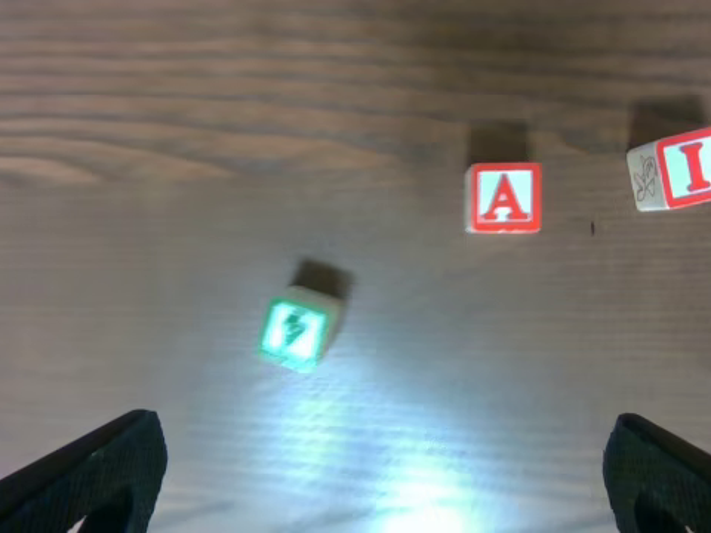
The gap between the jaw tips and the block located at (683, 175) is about 18.2cm.
